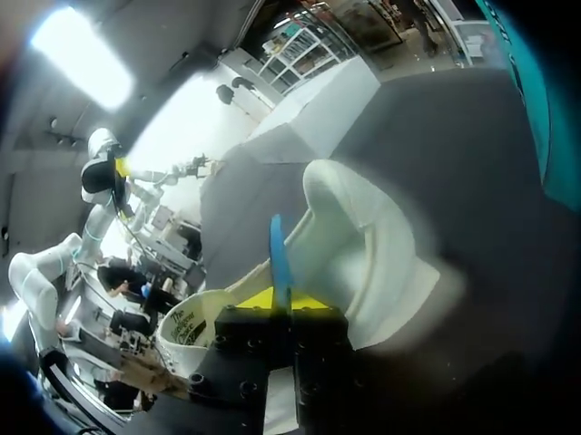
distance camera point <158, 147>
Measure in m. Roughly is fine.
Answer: It's 3.40m away.
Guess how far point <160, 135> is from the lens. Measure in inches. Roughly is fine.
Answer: Estimated at 132in.
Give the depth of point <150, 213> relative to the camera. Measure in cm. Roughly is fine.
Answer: The depth is 142cm.
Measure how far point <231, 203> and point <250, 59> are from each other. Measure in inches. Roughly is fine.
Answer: Estimated: 206in.
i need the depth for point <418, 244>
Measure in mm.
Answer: 138mm or so.
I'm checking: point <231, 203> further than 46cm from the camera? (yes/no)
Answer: yes
